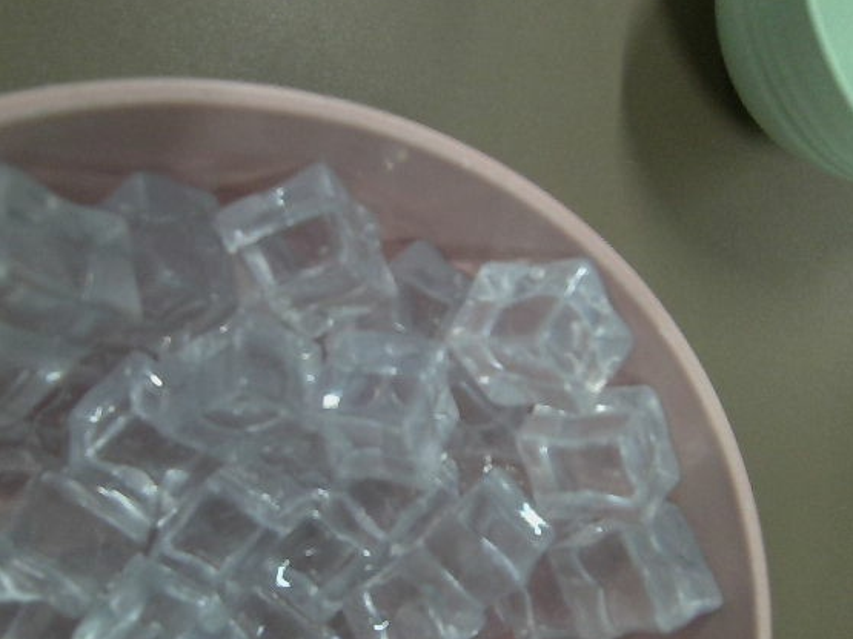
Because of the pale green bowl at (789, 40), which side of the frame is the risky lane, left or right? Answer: Right
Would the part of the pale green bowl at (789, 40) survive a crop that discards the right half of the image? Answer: No
